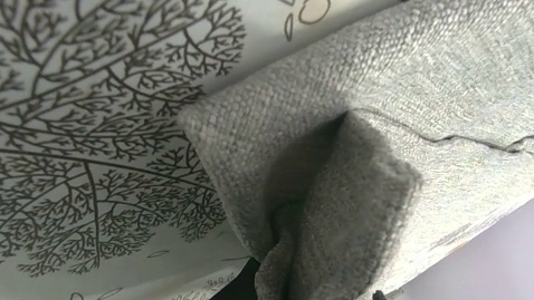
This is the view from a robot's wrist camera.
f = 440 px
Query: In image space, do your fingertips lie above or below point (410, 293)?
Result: Above.
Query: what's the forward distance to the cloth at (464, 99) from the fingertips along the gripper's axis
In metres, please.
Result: 0.008 metres.
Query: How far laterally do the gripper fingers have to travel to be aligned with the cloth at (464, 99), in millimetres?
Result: 46 millimetres to the right.
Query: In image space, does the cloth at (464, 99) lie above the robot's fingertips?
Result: Yes.
